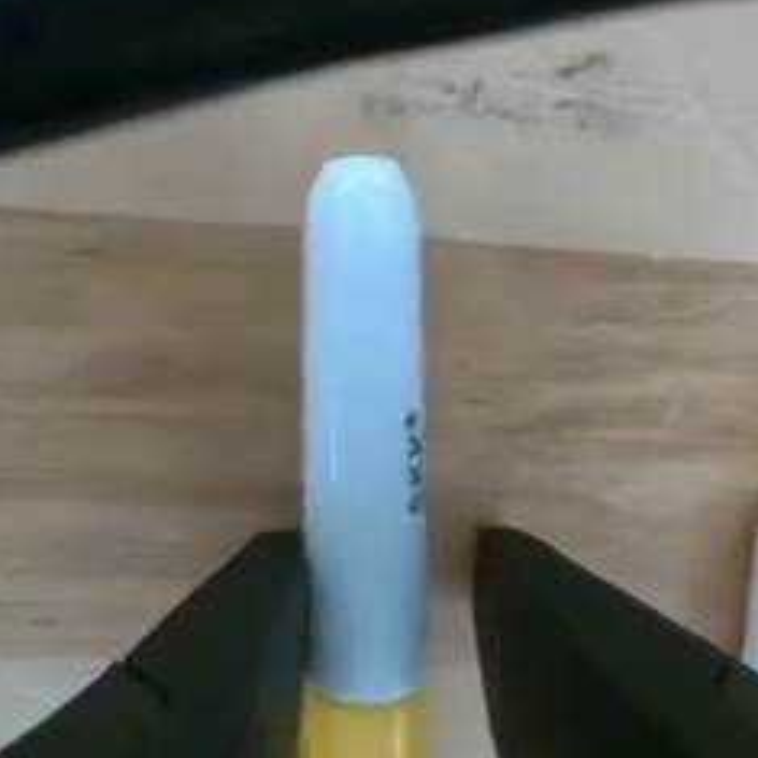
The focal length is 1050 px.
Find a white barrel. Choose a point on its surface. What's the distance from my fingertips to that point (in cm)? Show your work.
Where the fingertips would meet: at (400, 583), depth ≈ 11.0 cm
White barrel: at (366, 356), depth ≈ 9.6 cm
Forward = object depth - fingertip depth = 9.6 - 11.0 = -1.4 cm
Right of the fingertips ≈ -0.4 cm
Down from the fingertips ≈ -2.3 cm
Distance = √(forward² + right² + down²) = √((-1.4)² + (-0.4)² + (-2.3)²) = 2.7 cm
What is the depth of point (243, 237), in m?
0.096
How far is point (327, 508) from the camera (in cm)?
9.8
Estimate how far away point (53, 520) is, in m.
0.103
